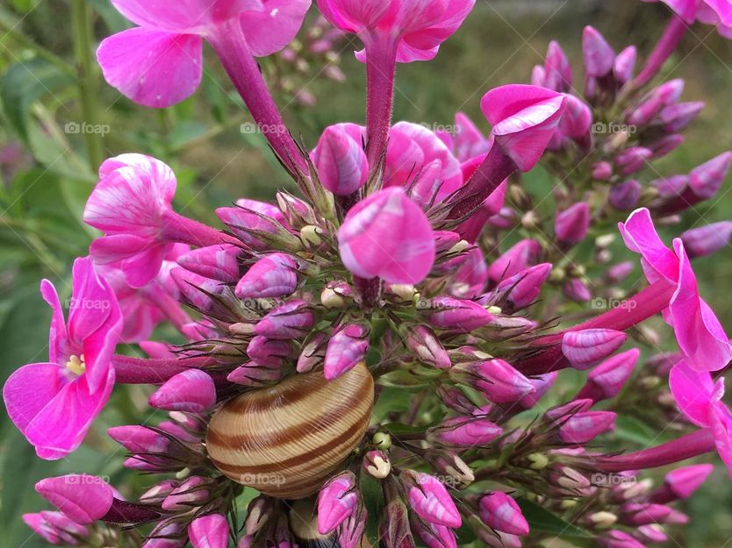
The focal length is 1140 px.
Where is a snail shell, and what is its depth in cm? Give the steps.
Location: (291, 431)
Opposite edges: (215, 465), (372, 398)
Size in pixels = sqrt((372 - 215)^2 + (465 - 398)^2) = 171 px
True size ≈ 2.0 cm
Depth = focal length * true size / size in pixels = 1140 * 2.0 / 171 = 13.3 cm
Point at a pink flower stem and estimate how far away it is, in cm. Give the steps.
Location: (259, 98)
Opposite edges: (220, 26), (305, 190)
Size in pixels = sqrt((305 - 220)^2 + (190 - 26)^2) = 185 px
True size ≈ 2.3 cm
Depth = focal length * true size / size in pixels = 1140 * 2.3 / 185 = 14.2 cm
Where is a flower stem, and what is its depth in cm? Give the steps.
Location: (379, 98)
Opposite edges: (373, 167), (382, 42)
Size in pixels = sqrt((382 - 373)^2 + (167 - 42)^2) = 125 px
True size ≈ 1.6 cm
Depth = focal length * true size / size in pixels = 1140 * 1.6 / 125 = 14.6 cm
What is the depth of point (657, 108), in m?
0.192
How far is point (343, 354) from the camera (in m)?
0.128
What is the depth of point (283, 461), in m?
0.129
